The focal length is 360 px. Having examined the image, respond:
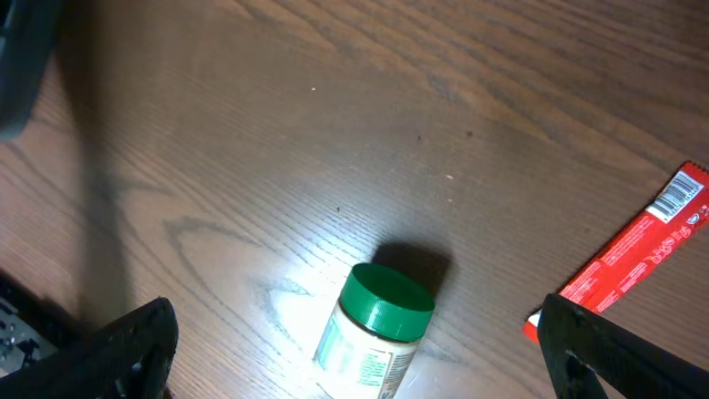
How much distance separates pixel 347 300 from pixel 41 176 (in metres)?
0.396

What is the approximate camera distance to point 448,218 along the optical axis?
11.05 inches

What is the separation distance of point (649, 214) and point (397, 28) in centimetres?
22.2

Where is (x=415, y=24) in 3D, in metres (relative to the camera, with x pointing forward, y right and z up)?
(0.279, 0.051, 0.135)

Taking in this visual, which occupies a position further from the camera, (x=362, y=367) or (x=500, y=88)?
(x=500, y=88)

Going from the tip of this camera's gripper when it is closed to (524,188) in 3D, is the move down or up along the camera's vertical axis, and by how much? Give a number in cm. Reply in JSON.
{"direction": "up", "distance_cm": 4.2}

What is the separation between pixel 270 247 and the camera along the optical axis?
12.86 inches

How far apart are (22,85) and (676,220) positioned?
59.7cm

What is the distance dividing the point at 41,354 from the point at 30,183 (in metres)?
0.190

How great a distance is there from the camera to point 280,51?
313mm

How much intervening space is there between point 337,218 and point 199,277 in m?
0.156

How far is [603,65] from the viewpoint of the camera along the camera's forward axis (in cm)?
24.5

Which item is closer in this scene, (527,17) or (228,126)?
(527,17)

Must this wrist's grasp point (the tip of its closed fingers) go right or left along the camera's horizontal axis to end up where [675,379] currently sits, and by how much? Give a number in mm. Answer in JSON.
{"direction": "right", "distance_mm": 52}

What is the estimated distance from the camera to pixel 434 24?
27.5 centimetres

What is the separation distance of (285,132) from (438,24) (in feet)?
0.497

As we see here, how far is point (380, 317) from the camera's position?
23.2 cm

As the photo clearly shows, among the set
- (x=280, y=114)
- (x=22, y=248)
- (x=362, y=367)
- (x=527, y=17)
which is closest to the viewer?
(x=362, y=367)

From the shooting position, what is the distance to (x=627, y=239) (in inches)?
9.39

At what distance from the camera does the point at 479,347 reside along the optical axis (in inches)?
11.00

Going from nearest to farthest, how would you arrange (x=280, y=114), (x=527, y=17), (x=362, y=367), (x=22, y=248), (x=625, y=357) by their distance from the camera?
(x=625, y=357) < (x=362, y=367) < (x=527, y=17) < (x=280, y=114) < (x=22, y=248)

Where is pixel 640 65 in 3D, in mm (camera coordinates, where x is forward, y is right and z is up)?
(239, 195, 89)

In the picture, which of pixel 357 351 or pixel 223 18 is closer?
pixel 357 351

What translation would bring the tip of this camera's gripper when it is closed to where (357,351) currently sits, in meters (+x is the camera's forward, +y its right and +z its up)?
(0.142, 0.004, -0.067)

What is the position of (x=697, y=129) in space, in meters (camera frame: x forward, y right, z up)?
(0.232, 0.225, 0.045)

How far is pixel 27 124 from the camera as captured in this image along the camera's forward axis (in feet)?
1.335

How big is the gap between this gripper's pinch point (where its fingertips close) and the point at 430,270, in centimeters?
20.4
